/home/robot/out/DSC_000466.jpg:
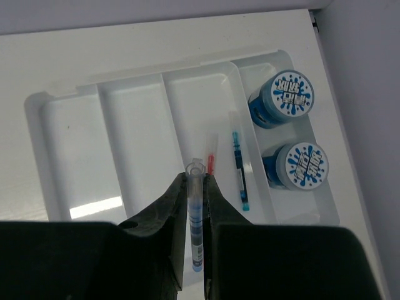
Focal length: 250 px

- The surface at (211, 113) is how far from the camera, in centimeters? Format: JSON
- {"answer_cm": 35.1}
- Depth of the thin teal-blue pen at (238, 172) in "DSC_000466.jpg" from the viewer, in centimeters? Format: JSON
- {"answer_cm": 34.6}
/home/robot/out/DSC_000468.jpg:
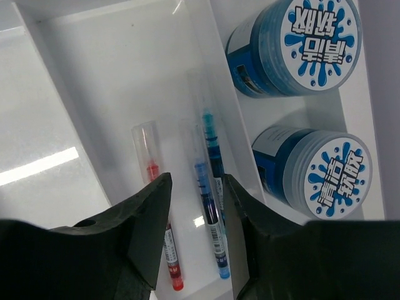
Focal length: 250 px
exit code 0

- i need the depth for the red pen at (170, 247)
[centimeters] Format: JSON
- {"answer_cm": 19.9}
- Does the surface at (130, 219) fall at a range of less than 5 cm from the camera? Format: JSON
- {"answer": false}
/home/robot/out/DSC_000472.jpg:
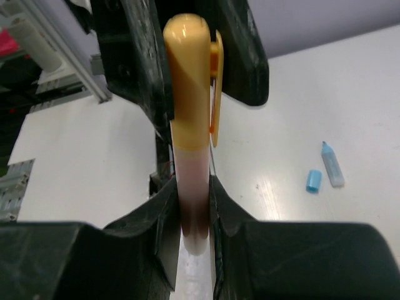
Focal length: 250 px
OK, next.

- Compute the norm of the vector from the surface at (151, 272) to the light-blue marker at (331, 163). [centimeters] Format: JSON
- {"answer_cm": 51.7}
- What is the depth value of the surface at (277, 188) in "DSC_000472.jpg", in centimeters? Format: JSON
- {"answer_cm": 50.8}
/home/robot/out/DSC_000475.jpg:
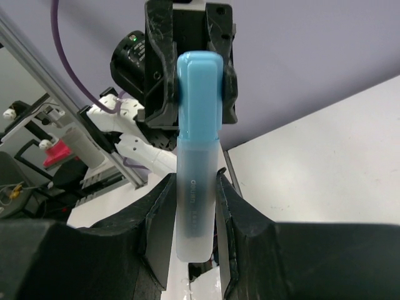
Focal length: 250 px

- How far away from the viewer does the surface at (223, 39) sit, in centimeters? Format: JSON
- {"answer_cm": 17.7}
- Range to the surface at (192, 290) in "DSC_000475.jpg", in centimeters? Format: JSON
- {"answer_cm": 48.5}
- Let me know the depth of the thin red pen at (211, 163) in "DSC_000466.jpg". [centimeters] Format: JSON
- {"answer_cm": 34.1}
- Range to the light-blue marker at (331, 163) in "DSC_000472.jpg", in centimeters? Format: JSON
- {"answer_cm": 50.0}
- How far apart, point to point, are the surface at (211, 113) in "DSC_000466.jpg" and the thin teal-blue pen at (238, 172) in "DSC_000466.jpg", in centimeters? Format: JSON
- {"answer_cm": 9.2}
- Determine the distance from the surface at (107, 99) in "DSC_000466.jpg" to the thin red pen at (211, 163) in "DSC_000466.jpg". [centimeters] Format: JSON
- {"answer_cm": 16.4}
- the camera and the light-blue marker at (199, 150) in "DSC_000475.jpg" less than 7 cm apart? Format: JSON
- {"answer": false}
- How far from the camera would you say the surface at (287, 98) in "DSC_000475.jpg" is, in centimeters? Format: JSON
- {"answer_cm": 73.6}
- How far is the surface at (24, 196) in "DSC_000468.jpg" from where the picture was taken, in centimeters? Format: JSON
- {"answer_cm": 16.5}
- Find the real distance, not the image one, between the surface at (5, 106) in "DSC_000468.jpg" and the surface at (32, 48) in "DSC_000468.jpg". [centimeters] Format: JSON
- {"answer_cm": 4.1}
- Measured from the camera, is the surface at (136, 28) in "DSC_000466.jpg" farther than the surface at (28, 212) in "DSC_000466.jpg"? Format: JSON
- {"answer": true}
